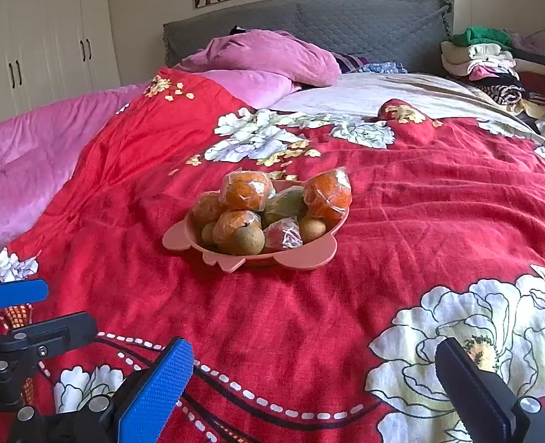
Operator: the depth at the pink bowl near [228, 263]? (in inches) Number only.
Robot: 8.6
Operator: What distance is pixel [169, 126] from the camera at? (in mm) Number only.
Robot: 522
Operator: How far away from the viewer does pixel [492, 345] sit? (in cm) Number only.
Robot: 12.1
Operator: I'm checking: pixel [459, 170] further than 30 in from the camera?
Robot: no
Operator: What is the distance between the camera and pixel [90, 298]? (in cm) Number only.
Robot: 23.1
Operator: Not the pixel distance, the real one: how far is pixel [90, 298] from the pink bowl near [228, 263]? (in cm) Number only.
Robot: 14.0
